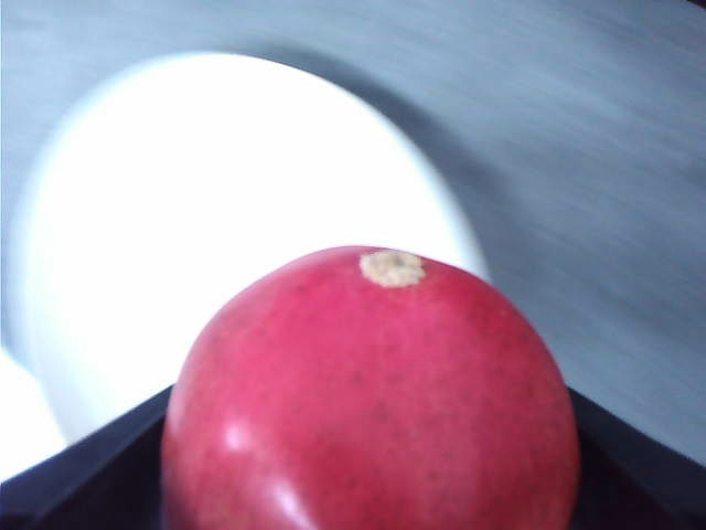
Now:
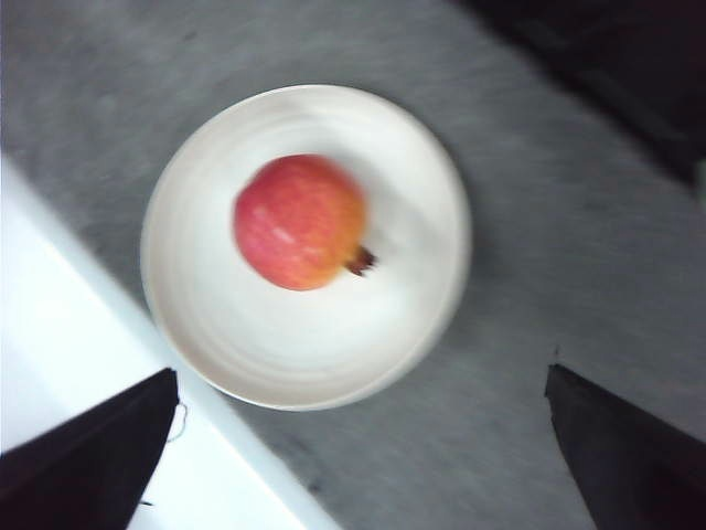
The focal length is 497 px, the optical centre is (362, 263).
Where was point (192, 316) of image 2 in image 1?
hidden
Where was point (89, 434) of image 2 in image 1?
on the gripper
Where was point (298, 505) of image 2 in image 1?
out of view
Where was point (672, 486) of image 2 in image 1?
on the gripper
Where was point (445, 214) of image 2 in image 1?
[442, 244]
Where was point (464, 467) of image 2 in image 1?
out of view
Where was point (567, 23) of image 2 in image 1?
out of view
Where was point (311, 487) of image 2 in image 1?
out of view
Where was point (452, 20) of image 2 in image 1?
out of view
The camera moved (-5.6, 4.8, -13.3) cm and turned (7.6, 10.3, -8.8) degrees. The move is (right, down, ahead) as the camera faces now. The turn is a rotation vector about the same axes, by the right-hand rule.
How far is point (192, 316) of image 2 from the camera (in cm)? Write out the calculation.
Match in image 1: hidden, so can't triangulate
Depth: about 32.5 cm
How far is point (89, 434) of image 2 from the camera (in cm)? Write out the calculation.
Match in image 1: it moves with the camera, so can't triangulate
Depth: about 8.8 cm
